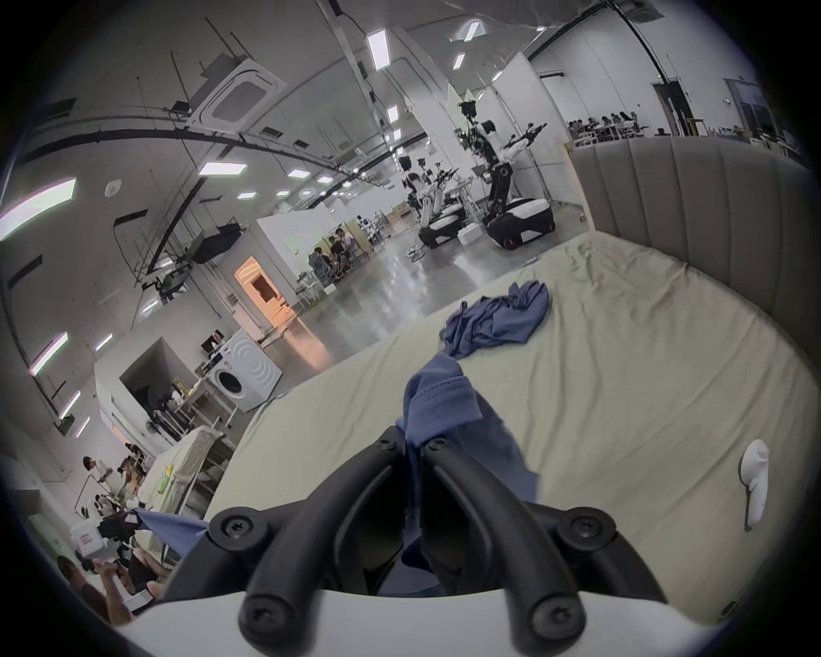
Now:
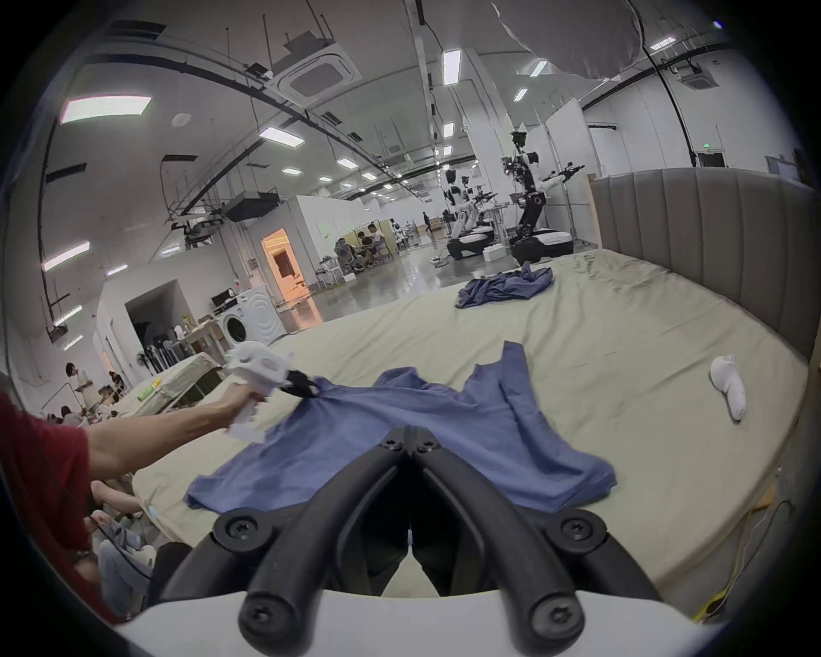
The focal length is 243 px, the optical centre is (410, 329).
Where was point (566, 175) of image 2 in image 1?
[529, 138]
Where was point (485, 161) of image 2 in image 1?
[438, 137]
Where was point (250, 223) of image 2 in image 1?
[218, 259]
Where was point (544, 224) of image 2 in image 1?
[515, 193]
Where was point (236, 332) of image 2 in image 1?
[231, 384]
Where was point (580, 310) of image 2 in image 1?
[594, 364]
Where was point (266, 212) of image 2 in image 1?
[231, 245]
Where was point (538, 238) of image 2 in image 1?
[512, 212]
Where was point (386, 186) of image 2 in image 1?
[345, 184]
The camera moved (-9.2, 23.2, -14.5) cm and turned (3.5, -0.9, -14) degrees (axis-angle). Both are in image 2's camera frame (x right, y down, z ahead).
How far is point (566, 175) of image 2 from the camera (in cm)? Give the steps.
In image 1: (529, 138)
Lens distortion: too large to triangulate
Depth by eye ~ 178.8 cm
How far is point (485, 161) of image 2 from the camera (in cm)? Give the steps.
In image 1: (438, 137)
Lens distortion: too large to triangulate
Depth by eye ~ 488.9 cm
